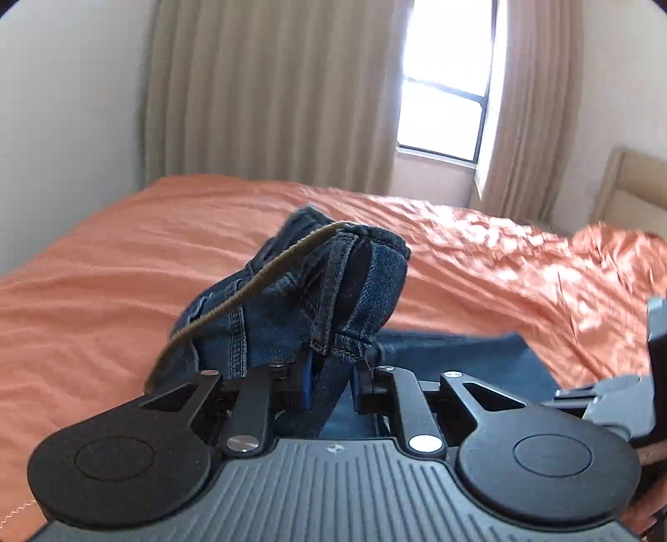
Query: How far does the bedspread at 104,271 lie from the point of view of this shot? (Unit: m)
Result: 0.39 meters.
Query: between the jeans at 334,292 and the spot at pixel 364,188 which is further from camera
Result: The spot at pixel 364,188.
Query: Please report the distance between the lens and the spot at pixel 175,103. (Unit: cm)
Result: 135 centimeters.
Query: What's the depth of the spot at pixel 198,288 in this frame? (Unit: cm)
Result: 41 centimeters.
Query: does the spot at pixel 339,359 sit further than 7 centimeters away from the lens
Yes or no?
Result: Yes.
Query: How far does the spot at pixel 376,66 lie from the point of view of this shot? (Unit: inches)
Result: 52 inches.
